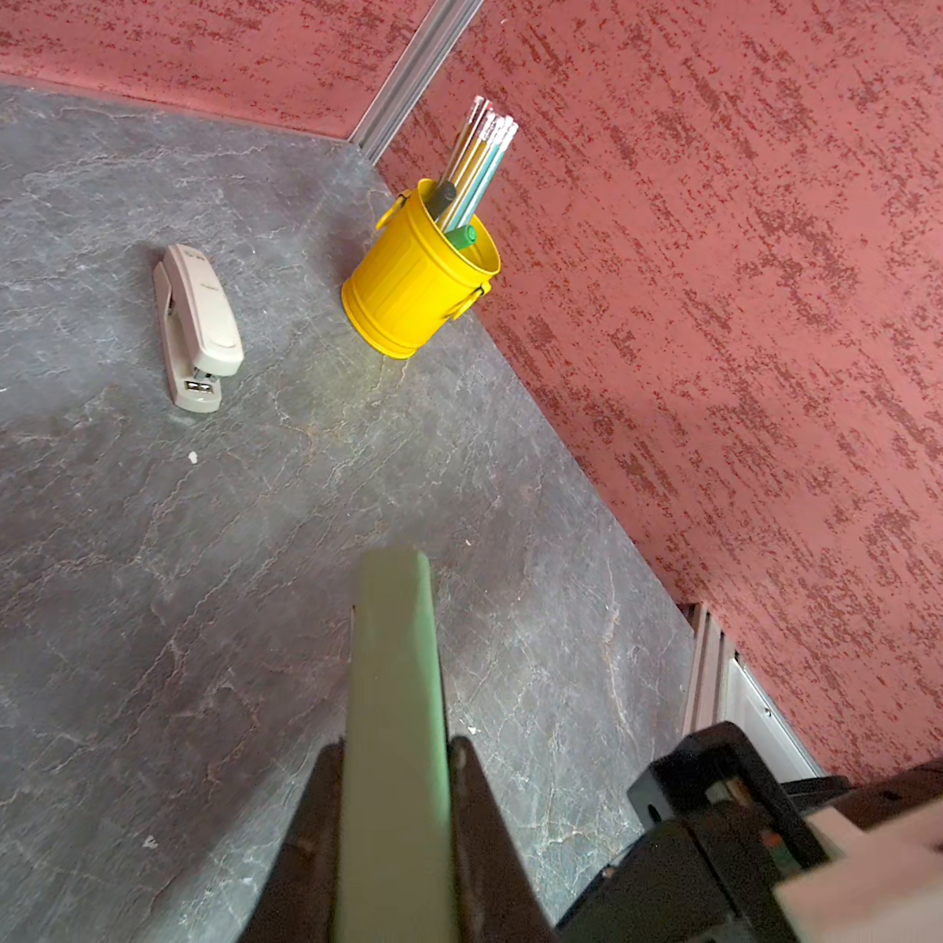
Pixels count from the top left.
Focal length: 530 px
(1) left or right to line up w/ the beige stapler?
Solution: left
(2) How far does the hand have to reach forward to get level with the beige stapler? (in mm)
Solution: 252 mm
(3) How far is the beige stapler displaced vertically from the end effector's aim, in the end effector frame? (in mm)
Solution: 19 mm up
